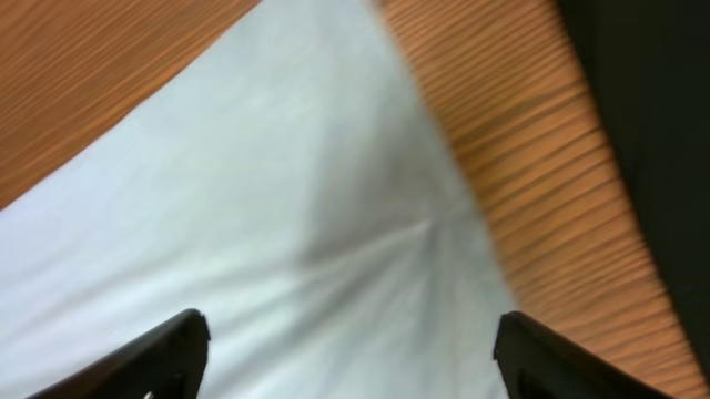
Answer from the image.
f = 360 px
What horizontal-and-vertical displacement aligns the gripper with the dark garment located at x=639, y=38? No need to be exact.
14 centimeters right, then 7 centimeters up
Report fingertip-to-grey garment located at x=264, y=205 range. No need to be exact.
13 centimeters
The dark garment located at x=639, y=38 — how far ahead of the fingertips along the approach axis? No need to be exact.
12 centimeters
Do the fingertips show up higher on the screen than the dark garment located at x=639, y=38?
no
